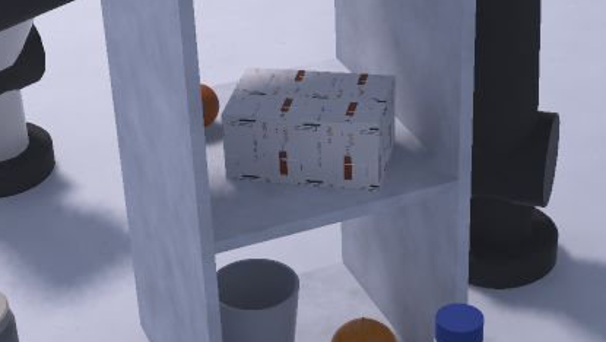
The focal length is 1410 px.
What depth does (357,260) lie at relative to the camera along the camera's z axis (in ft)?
4.699

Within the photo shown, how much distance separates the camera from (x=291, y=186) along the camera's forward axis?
1158 mm

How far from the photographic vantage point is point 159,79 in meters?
1.087

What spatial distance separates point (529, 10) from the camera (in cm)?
128.9

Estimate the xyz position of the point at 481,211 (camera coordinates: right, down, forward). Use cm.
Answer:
(17.7, 4.0, 143.0)

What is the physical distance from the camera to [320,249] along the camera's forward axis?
151.7 centimetres

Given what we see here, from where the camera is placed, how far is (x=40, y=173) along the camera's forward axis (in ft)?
5.390

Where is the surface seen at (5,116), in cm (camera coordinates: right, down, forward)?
(-34.4, -6.3, 160.9)

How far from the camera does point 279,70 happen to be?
3.933 ft

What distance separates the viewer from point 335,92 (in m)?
1.161

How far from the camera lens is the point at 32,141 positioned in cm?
167.1

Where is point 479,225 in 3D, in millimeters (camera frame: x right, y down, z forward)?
(177, 55, 1440)
